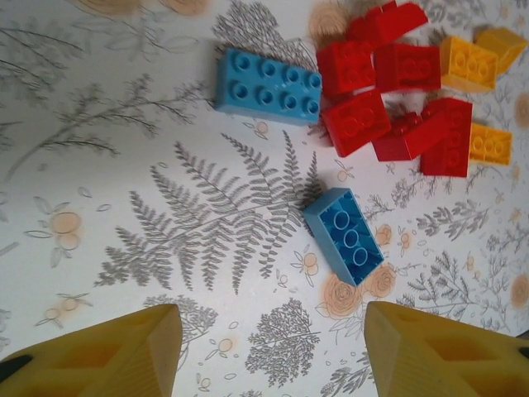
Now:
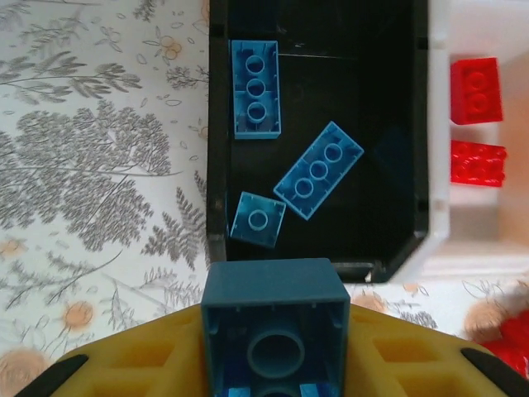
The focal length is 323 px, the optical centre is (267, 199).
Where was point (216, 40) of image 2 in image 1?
out of view
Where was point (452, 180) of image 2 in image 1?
out of view
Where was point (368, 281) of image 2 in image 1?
out of view
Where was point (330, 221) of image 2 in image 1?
out of view
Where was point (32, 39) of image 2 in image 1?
out of view
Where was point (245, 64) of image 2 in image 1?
out of view
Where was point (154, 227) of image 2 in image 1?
out of view
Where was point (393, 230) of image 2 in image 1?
out of view
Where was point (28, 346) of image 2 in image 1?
out of view
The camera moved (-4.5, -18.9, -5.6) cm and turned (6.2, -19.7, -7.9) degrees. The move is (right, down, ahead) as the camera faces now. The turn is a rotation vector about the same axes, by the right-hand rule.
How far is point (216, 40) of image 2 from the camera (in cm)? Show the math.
Match in image 1: out of view, so can't triangulate
Depth ≈ 16.2 cm
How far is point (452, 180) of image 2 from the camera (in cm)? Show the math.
Match in image 1: out of view, so can't triangulate
Depth ≈ 23.8 cm
